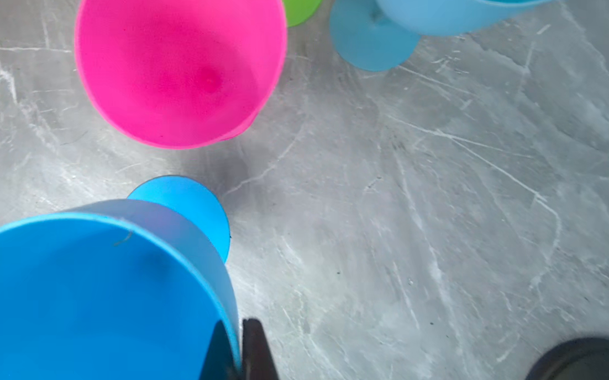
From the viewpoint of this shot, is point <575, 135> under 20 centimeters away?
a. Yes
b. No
b
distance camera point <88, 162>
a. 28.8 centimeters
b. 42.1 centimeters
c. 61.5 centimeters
a
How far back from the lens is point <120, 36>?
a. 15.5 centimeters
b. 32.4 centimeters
a
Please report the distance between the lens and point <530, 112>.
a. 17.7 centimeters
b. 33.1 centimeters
b
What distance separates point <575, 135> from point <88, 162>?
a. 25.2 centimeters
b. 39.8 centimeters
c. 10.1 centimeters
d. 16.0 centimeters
b
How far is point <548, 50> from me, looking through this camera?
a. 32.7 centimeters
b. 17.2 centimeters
a
